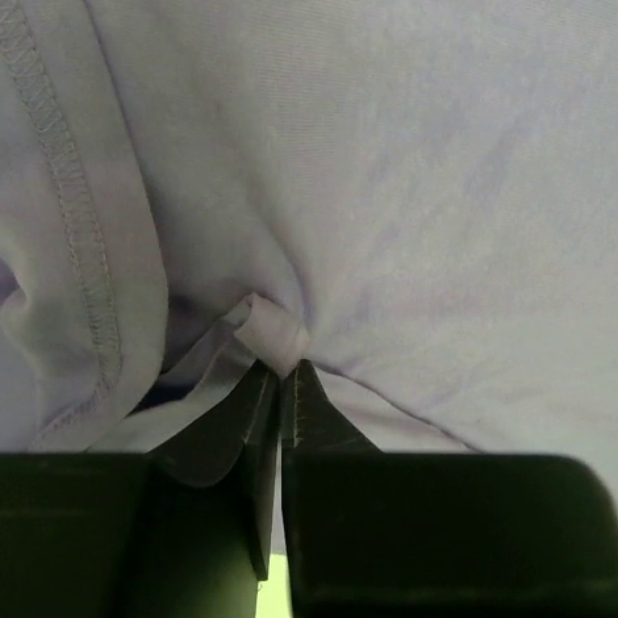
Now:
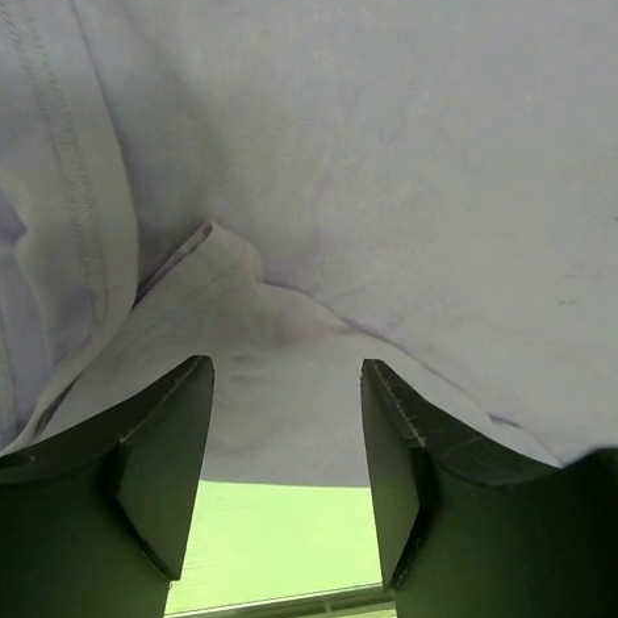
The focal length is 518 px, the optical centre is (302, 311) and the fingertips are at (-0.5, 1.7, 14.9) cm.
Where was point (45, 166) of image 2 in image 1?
[42, 210]
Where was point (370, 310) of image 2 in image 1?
[416, 381]
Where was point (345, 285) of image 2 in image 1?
[392, 356]
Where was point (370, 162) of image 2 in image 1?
[448, 215]
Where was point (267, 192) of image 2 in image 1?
[319, 251]
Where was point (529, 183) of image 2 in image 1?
out of view
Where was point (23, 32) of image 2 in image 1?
[8, 26]
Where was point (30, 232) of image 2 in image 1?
[24, 295]
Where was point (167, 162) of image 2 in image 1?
[203, 213]
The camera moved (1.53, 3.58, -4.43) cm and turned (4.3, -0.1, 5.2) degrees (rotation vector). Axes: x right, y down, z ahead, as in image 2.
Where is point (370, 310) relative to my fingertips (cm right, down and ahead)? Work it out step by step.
Match in image 1: (416, 381)
Lens distortion: small
Corrected for the turn = (416, 381) rotated by (-4.3, 0.1, -5.2) degrees = (426, 410)
Disparity in y = 410 - 310 = 100 px
Pixels from centre = 410 - 311 = 99 px
Depth = (focal length * move down - pixels from centre * move ahead) / disparity = (518 * 3.58 - 99 * (-4.43)) / 100 = (1854.44 - (-438.57)) / 100 = 2293.01 / 100 = 22.9 cm
Right of the camera = (x - centre x) * depth / focal length = (370 - 302) * 22.9 / 518 = 3.0 cm
Down from the camera = (y - centre y) * depth / focal length = (310 - 311) * 22.9 / 518 = 0.0 cm
Offset = (right, down, depth) - fingertips = (3.0, 0.0, 22.9) - (-0.5, 1.7, 14.9) = (3.5, -1.7, 8.0) cm
Between the fingers? no
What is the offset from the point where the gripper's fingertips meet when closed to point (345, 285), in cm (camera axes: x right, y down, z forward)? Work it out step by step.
Match in image 1: (392, 356)
Lens distortion: small
Corrected for the turn = (392, 356) rotated by (-4.3, 0.1, -5.2) degrees = (399, 387)
Disparity in y = 387 - 285 = 102 px
Pixels from centre = 387 - 311 = 76 px
Depth = (focal length * move down - pixels from centre * move ahead) / disparity = (518 * 3.58 - 76 * (-4.43)) / 102 = (1854.44 - (-336.68)) / 102 = 2191.12 / 102 = 21.5 cm
Right of the camera = (x - centre x) * depth / focal length = (345 - 302) * 21.5 / 518 = 1.8 cm
Down from the camera = (y - centre y) * depth / focal length = (285 - 311) * 21.5 / 518 = -1.1 cm
Offset = (right, down, depth) - fingertips = (1.8, -1.1, 21.5) - (-0.5, 1.7, 14.9) = (2.3, -2.8, 6.6) cm
Between the fingers? no
